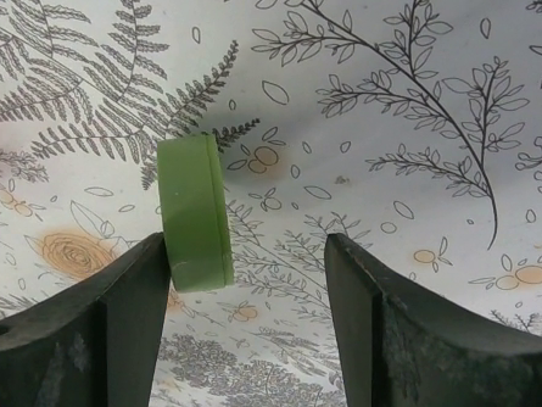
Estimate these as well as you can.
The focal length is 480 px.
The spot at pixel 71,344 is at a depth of 7.1 centimetres.
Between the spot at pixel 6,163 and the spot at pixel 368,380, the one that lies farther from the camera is the spot at pixel 6,163.
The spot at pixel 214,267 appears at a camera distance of 14.0 centimetres.
